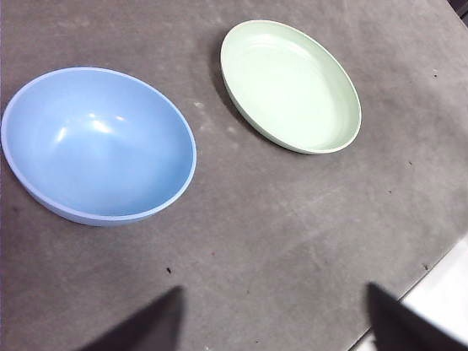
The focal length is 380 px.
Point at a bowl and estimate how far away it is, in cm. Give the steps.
Pixel: (99, 145)
Endpoints: (21, 183), (174, 106)
Size in the image = sqrt((174 - 21)^2 + (183 - 106)^2) = 171 px
Real size: about 13.7 cm
Depth = focal length * real size / size in the image = 380 * 13.7 / 171 = 30.4 cm
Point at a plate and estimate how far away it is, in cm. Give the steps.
Pixel: (289, 84)
Endpoints: (231, 29), (347, 146)
Size in the image = sqrt((347 - 231)^2 + (146 - 29)^2) = 165 px
Real size: about 19.9 cm
Depth = focal length * real size / size in the image = 380 * 19.9 / 165 = 45.8 cm
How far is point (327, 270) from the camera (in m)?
0.407
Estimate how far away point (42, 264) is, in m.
0.283
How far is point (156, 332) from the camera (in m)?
0.099
